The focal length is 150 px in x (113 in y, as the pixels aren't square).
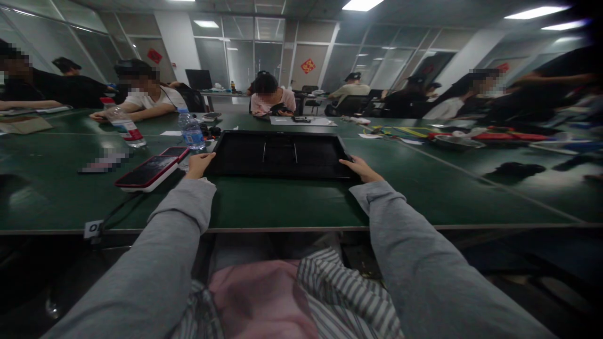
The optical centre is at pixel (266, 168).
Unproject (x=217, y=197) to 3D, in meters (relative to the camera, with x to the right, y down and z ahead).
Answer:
(-0.119, 0.094, 0.358)

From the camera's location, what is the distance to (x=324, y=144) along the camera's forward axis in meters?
0.573

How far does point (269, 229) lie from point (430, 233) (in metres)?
0.277

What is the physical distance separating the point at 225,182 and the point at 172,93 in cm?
140.8

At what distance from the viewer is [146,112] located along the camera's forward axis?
3.517ft

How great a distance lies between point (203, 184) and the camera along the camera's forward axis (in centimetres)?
35.8

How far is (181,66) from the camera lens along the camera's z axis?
15.550 feet

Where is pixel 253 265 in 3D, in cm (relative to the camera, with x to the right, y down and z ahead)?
(-3.2, 33.1, 37.8)

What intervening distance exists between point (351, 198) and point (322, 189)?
0.075 m

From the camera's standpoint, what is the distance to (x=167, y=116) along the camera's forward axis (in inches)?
45.54

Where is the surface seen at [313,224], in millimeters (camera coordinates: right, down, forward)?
(102, 158, 314)

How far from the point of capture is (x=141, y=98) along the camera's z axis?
1.239 meters

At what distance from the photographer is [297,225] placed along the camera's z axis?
311 millimetres

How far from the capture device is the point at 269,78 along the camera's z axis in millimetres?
1048

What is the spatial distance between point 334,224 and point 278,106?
133.9 centimetres

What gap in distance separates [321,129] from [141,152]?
1.030 meters

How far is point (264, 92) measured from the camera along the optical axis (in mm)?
1080
